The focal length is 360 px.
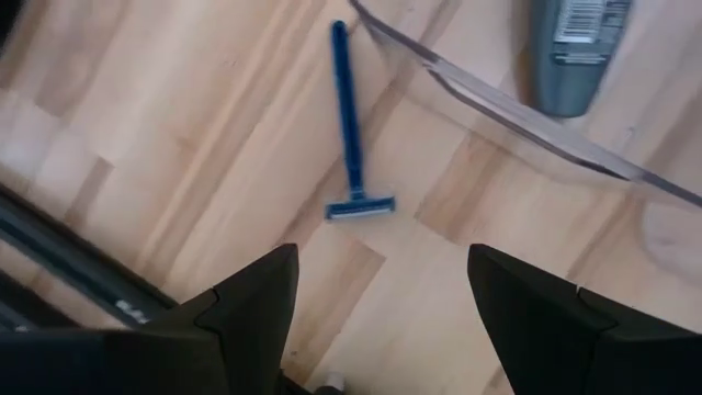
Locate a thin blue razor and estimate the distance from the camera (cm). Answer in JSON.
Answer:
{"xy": [352, 131], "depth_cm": 20.9}

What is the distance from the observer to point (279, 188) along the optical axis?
222 millimetres

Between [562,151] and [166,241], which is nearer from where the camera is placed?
[562,151]

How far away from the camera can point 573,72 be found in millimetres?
173

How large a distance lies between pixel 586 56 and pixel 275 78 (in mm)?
167

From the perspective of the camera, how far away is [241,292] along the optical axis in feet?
0.239

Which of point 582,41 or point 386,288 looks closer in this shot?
point 582,41

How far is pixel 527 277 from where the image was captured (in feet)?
0.265

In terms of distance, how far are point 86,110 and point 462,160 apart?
0.806 feet

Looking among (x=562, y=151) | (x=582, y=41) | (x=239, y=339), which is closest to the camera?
(x=239, y=339)

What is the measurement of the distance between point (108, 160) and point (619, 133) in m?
0.315

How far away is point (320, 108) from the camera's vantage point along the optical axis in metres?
0.215

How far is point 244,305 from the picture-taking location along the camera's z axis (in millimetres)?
68

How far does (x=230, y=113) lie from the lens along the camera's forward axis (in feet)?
0.729

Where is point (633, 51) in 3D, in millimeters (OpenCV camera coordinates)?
(154, -83, 193)

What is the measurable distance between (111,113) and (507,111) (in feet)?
0.819

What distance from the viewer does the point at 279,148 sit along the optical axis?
0.722 ft

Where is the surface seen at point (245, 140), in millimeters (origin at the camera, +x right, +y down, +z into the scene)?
(-68, -37, 222)
